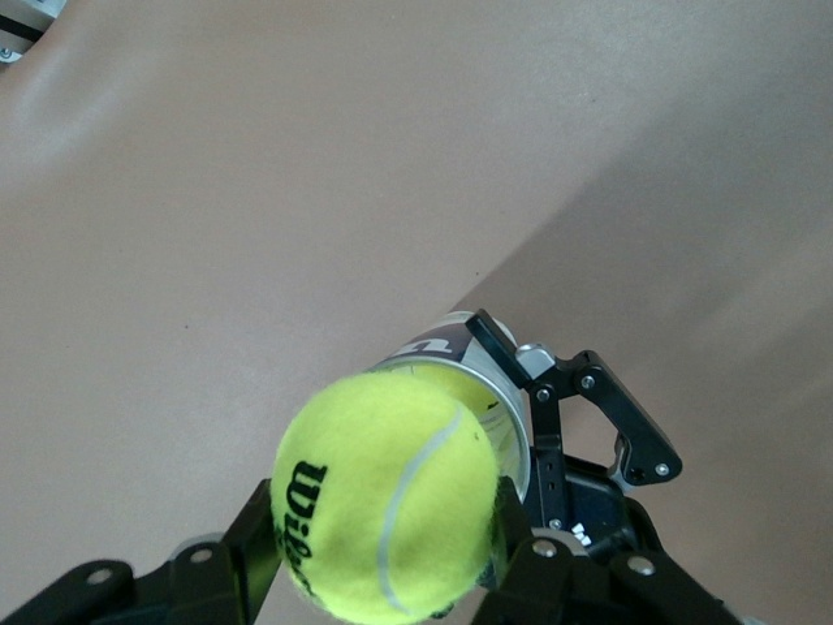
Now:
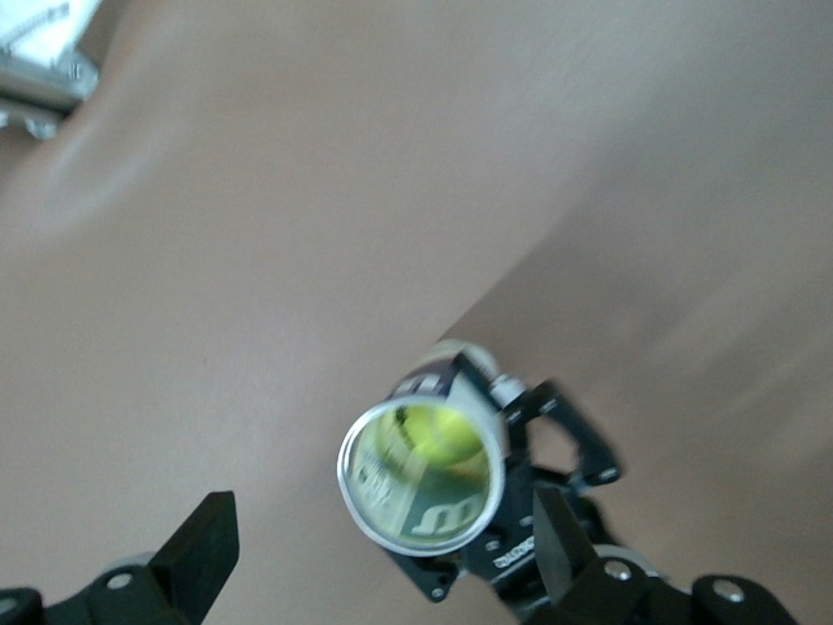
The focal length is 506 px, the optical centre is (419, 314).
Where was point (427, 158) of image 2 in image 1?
[445, 95]
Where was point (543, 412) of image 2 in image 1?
[579, 389]
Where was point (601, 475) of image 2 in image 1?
[656, 471]
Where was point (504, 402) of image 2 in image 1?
[531, 375]
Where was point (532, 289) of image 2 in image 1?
[563, 252]
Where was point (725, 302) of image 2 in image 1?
[791, 273]
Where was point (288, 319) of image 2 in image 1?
[280, 281]
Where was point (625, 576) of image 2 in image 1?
on the gripper
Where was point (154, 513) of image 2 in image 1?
[129, 495]
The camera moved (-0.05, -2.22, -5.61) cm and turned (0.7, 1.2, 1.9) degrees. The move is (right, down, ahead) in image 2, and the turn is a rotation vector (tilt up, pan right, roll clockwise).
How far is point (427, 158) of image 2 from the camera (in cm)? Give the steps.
In image 1: (445, 95)
Lens distortion: small
With the camera's turn undone = (445, 95) rotated by (-0.7, -1.2, -1.9) degrees = (427, 102)
Shift in y = 102 - 158 = -56 px
Pixels from centre = 102 - 314 = -212 px
Depth = (focal length × move down - pixels from centre × move ahead) / shift = (506 × (-2.22) - (-212) × (-5.61)) / (-56) = (-1123.32 - 1189.32) / (-56) = -2312.64 / (-56) = 41.3 cm
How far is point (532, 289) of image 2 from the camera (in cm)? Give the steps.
In image 1: (563, 252)
Lens distortion: small
With the camera's turn undone = (563, 252) rotated by (-0.7, -1.2, -1.9) degrees = (549, 254)
Shift in y = 254 - 289 = -35 px
Pixels from centre = 254 - 314 = -60 px
Depth = (focal length × move down - pixels from centre × move ahead) / shift = (506 × (-2.22) - (-60) × (-5.61)) / (-35) = (-1123.32 - 336.6) / (-35) = -1459.92 / (-35) = 41.7 cm
